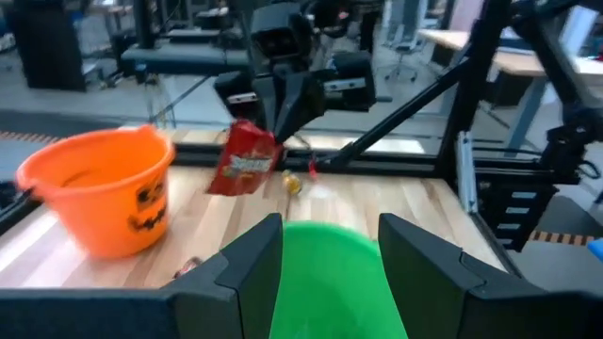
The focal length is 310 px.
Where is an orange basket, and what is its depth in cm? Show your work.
Position in the image: (97, 174)
Edge pixels: (92, 132), (104, 257)
Apparent span = √((104 − 92)² + (257 − 132)²) = 126 px
Real span ≈ 17.7 cm
Depth = focal length × real span ÷ apparent span = 310 × 17.7 ÷ 126 = 43.5 cm
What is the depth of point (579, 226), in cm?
178.3
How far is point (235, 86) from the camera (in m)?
0.356
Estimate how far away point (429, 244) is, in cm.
7.9
